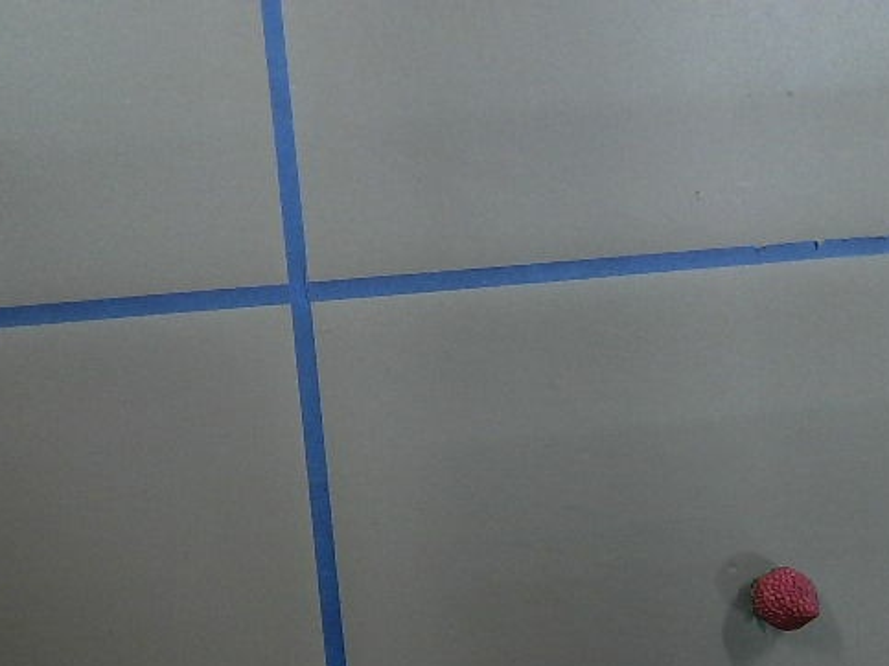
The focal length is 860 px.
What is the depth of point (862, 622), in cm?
44.5
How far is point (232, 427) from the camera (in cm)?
42.4
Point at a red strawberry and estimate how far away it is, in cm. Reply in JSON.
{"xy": [785, 593], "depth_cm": 41.6}
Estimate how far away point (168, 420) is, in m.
0.422
